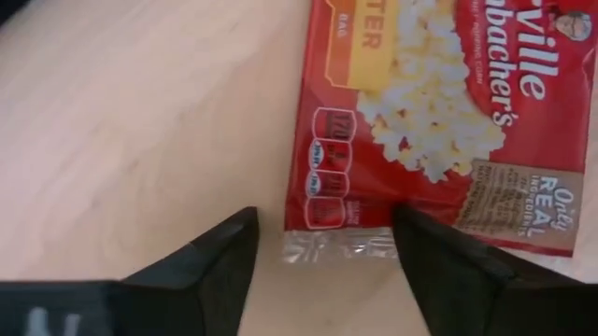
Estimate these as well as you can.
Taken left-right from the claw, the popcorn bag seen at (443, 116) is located 1.3 inches to the right.
